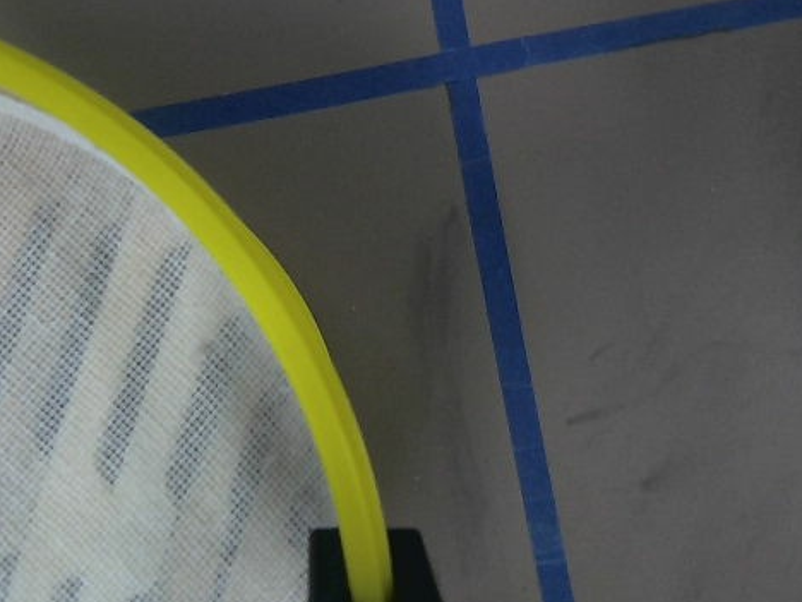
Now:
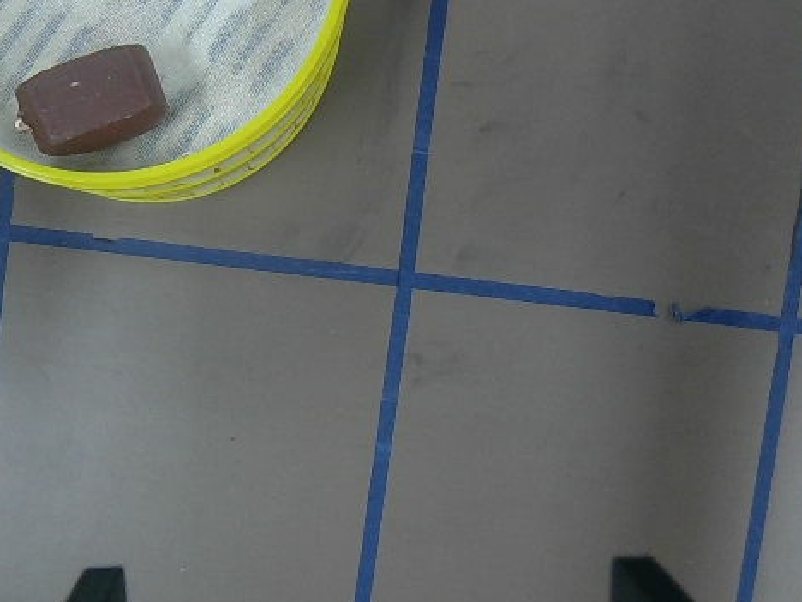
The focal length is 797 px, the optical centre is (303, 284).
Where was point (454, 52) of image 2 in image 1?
[554, 365]
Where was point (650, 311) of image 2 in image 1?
out of view
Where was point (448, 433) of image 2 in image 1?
out of view
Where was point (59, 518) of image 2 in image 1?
out of view
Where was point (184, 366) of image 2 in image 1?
out of view
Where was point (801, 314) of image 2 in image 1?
out of view
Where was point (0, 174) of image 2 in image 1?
out of view
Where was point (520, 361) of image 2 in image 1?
out of view
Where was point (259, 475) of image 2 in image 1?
out of view
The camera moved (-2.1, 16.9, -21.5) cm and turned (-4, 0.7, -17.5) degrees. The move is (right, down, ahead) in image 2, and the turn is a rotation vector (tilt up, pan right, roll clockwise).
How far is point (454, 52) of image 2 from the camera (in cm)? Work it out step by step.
Match in image 1: (554, 365)
Lens distortion: small
Corrected for the turn = (554, 365) rotated by (4, -0.7, 17.5) degrees = (514, 379)
Disparity in y = 379 - 52 = 327 px
Pixels from centre = 379 - 284 = 95 px
Depth = (focal length * move down - pixels from centre * move ahead) / disparity = (797 * 16.9 - 95 * (-21.5)) / 327 = (13469.3 - (-2042.5)) / 327 = 15511.8 / 327 = 47.4 cm
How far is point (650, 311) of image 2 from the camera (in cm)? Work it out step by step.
Match in image 1: out of view, so can't triangulate
Depth: about 48.5 cm
